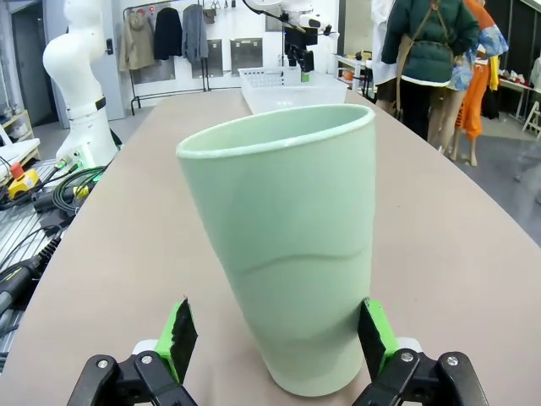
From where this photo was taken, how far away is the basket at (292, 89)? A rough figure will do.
Depth: 0.6m.

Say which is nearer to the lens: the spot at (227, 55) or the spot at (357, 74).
Going with the spot at (357, 74).

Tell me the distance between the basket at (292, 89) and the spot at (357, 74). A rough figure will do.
~2.3m

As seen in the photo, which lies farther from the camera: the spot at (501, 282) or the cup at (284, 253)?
The farther one is the spot at (501, 282).

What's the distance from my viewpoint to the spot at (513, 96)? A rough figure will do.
Approximately 3.7m.

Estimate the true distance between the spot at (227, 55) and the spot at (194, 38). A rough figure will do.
Looks like 0.5m.

